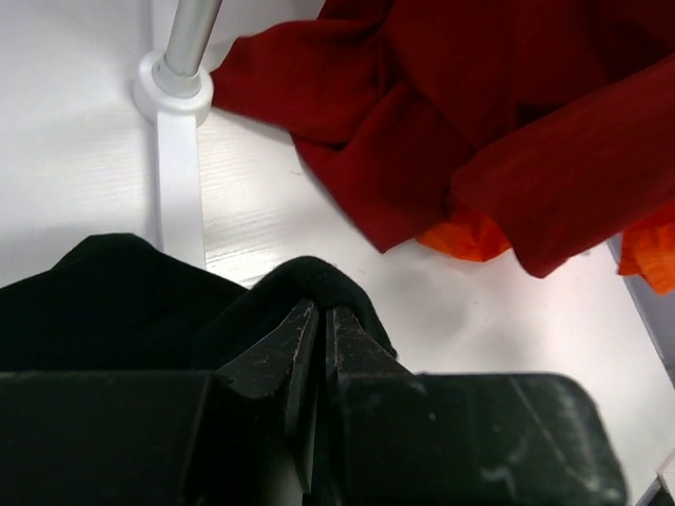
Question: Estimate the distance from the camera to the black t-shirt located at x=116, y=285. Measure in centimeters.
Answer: 22.9cm

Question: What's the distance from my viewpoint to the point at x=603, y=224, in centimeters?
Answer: 28.2cm

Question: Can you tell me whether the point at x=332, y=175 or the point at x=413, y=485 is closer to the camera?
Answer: the point at x=413, y=485

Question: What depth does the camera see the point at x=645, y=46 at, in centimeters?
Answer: 24.1cm

